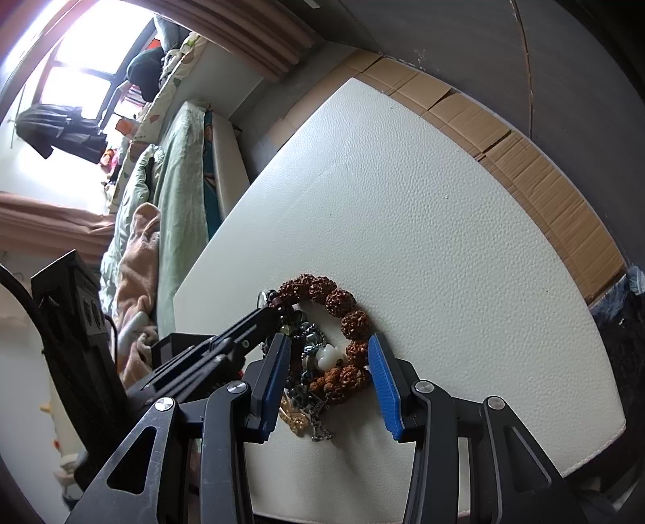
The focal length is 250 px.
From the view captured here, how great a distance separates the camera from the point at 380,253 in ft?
0.51

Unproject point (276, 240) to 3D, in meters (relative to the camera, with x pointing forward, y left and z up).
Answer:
(0.223, 0.045, 0.034)

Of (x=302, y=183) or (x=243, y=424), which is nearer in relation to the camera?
(x=243, y=424)

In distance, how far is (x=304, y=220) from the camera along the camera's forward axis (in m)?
0.20

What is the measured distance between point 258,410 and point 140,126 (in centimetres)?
185.8

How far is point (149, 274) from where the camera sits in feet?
1.55

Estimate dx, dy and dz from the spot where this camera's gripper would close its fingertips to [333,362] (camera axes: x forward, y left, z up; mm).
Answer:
(23, -3, -18)

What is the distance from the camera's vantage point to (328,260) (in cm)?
18.1

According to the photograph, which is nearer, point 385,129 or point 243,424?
point 243,424

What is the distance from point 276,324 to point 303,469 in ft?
0.43

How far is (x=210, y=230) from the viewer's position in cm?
59.5

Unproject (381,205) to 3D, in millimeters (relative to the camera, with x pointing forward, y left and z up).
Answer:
(158, -37, 47)

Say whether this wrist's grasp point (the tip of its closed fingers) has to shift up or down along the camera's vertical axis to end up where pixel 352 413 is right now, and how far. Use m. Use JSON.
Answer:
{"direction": "down", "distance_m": 0.055}

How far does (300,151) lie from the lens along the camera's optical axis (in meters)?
0.22

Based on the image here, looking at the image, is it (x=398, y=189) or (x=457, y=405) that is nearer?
(x=457, y=405)

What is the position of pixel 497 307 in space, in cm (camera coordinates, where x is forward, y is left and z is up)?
(10.4, -8.7, -1.5)

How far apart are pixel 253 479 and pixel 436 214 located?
303 millimetres

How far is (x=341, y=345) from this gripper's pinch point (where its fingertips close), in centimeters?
3.7

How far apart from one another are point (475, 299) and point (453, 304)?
1.3cm

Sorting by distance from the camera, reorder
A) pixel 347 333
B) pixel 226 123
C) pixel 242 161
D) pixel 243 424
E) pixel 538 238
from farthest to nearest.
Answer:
pixel 226 123 → pixel 242 161 → pixel 347 333 → pixel 538 238 → pixel 243 424

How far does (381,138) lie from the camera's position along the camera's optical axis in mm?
164

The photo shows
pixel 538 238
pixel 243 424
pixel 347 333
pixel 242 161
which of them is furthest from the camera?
pixel 242 161

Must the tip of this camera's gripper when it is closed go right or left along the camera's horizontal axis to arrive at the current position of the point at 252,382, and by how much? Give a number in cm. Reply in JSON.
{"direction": "left", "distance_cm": 2.8}

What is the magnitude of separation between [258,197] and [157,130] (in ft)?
5.32

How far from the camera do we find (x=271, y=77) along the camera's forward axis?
3.595ft

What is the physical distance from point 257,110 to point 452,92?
1217 millimetres

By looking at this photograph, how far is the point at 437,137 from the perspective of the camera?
0.13m
